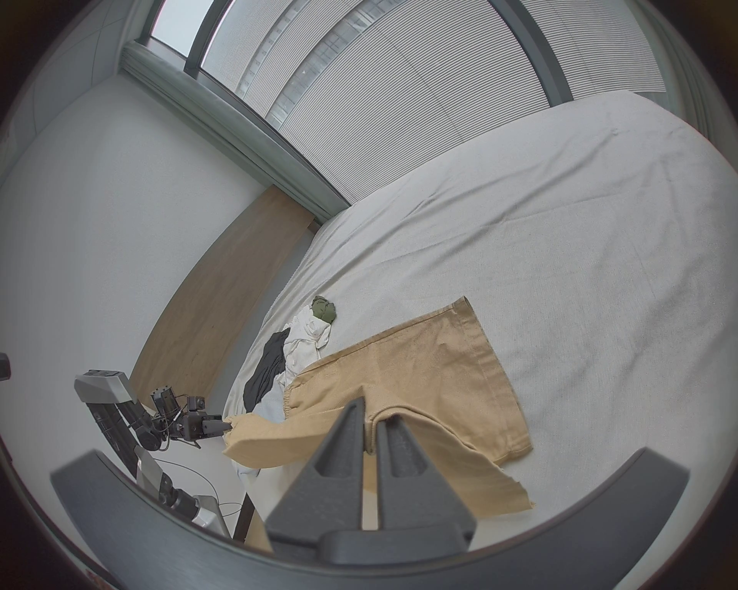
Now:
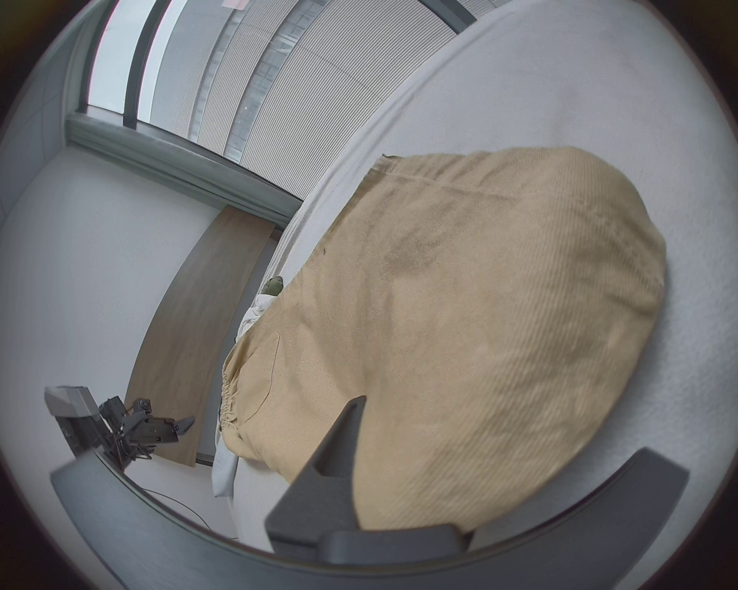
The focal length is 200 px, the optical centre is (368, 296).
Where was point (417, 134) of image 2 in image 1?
[500, 295]
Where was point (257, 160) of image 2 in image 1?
[315, 150]
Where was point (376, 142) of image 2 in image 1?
[457, 248]
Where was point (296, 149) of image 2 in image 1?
[358, 154]
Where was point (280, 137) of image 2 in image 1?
[345, 137]
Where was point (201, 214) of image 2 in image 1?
[245, 187]
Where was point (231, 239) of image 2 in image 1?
[271, 221]
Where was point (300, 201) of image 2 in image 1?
[346, 203]
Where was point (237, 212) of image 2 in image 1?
[281, 194]
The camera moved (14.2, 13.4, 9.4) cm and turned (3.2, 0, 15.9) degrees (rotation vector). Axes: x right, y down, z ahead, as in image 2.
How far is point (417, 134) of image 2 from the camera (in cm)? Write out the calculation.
Same point in image 1: (500, 295)
Lens distortion: too large to triangulate
Estimated depth ≈ 17.7 cm
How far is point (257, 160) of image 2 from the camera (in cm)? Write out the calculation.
Same point in image 1: (315, 150)
Lens distortion: too large to triangulate
Estimated depth ≈ 102.2 cm
